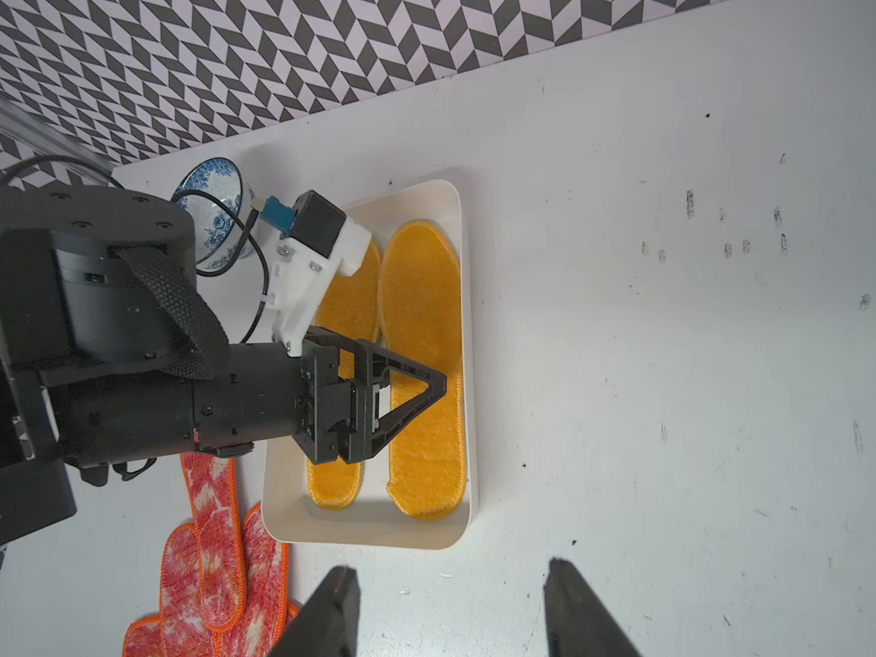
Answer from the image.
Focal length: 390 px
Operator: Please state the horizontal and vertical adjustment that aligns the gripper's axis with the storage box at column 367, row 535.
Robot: 0.042 m left, 0.160 m down
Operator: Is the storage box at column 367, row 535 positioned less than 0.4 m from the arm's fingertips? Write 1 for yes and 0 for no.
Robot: 1
